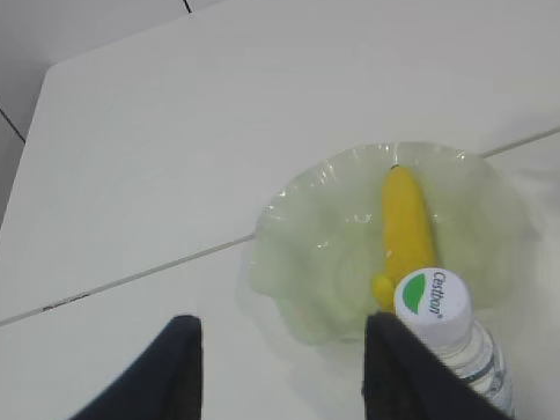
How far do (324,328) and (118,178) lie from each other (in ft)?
1.27

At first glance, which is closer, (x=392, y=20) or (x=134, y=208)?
(x=134, y=208)

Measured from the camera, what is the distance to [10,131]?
1.08 meters

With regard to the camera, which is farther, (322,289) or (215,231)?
(215,231)

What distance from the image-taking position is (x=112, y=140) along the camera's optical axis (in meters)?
0.80

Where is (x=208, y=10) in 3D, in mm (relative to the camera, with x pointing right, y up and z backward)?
(-128, 359, -1023)

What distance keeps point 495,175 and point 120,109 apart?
0.59 meters

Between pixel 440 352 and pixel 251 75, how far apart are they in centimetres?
62.0

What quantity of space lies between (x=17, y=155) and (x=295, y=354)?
0.87m

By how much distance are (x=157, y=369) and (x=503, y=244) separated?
0.38m

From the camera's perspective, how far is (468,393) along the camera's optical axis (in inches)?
3.42

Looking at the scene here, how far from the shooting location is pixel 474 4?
0.77m

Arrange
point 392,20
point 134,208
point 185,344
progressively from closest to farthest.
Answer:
1. point 185,344
2. point 134,208
3. point 392,20

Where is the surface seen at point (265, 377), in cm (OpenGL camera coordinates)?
(-1.2, -13.4, -45.5)

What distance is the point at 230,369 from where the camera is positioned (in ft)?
1.54

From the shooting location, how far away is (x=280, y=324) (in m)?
0.49

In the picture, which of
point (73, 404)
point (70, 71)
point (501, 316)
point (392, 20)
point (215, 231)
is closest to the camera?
point (501, 316)

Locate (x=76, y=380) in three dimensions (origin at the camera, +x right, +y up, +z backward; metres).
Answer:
(-0.182, -0.152, -0.510)

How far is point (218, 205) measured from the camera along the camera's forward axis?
2.059ft

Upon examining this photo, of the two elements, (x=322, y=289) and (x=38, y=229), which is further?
(x=38, y=229)

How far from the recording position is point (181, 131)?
761mm

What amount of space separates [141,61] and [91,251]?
43.6cm

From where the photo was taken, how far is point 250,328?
49.5 cm
